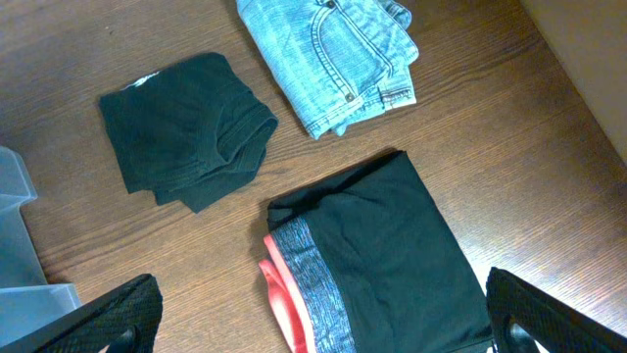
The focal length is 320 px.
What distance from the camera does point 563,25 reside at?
0.39 meters

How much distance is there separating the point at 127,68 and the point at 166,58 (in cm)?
4.7

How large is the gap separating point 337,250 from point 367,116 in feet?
0.49

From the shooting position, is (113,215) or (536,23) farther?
(536,23)

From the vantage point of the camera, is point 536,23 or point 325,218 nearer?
point 325,218

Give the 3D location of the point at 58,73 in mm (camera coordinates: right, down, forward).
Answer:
(-302, -123, 377)

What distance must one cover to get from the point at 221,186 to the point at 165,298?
0.868ft

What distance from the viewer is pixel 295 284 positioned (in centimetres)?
29.6

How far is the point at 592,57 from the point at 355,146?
0.985ft

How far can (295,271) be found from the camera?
0.30 m

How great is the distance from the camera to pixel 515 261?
1.173ft

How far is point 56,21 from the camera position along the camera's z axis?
0.39m

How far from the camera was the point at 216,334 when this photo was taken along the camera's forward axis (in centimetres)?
33.2

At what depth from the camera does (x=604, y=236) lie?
36.6 cm

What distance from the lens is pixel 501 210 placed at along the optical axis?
1.205 feet

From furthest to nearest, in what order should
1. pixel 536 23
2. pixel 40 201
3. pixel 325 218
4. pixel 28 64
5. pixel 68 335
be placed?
pixel 536 23
pixel 28 64
pixel 40 201
pixel 325 218
pixel 68 335

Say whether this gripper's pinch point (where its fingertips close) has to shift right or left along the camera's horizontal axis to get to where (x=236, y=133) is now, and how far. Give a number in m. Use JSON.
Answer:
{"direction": "left", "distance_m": 0.079}

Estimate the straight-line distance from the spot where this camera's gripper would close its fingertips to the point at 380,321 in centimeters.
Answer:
24.9

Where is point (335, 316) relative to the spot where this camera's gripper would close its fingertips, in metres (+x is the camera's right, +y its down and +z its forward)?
(0.023, 0.097, 0.202)

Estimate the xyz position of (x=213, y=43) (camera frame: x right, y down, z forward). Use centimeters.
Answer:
(-12.1, -16.3, 39.1)

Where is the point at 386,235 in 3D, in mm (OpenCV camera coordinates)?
(81, 64, 338)

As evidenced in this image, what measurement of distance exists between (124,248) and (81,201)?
7.3 centimetres

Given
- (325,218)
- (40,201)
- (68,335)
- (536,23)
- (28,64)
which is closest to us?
(68,335)

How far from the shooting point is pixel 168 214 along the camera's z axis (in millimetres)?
352

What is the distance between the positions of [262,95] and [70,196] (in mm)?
244

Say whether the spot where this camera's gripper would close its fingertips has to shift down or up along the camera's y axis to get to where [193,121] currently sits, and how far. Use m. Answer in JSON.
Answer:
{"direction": "up", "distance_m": 0.093}
